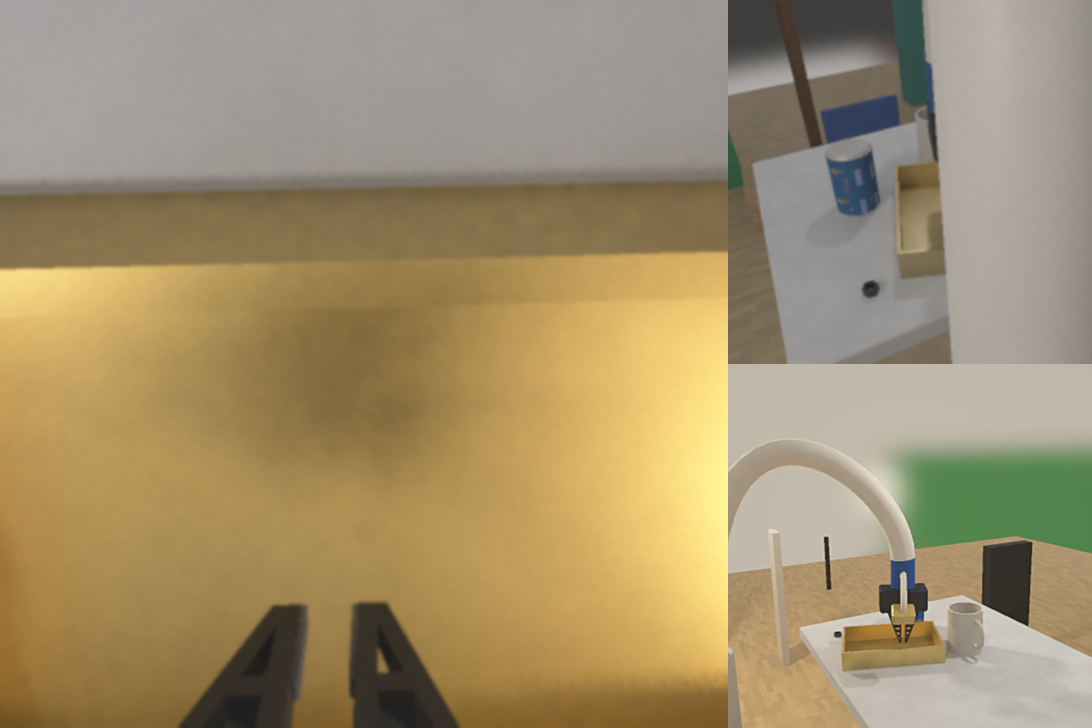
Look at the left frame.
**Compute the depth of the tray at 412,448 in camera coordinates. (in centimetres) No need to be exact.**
The depth is 14 centimetres.

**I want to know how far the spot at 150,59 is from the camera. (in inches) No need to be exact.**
Depth: 5 inches.

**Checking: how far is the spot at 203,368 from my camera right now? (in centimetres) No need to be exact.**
I'd estimate 13 centimetres.

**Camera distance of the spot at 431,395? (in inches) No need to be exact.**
Approximately 5 inches.

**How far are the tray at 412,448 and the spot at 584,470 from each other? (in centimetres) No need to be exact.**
About 3 centimetres, straight-line.

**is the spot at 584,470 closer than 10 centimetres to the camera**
no

